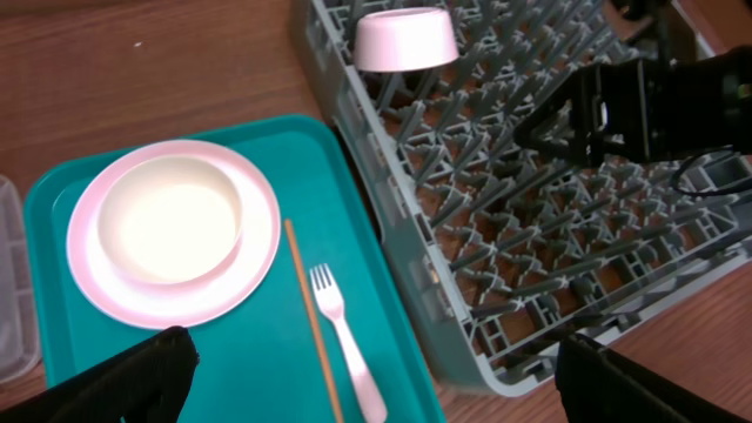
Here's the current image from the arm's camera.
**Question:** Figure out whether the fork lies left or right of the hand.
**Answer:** left

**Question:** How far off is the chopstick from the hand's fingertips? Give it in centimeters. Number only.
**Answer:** 31.9

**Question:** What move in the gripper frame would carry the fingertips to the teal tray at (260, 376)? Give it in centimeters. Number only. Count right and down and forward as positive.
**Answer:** (-10.7, 21.6, 17.6)

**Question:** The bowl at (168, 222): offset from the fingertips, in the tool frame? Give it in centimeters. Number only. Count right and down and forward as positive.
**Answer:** (-20.4, 10.0, 25.8)

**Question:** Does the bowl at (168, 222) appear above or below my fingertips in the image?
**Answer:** above

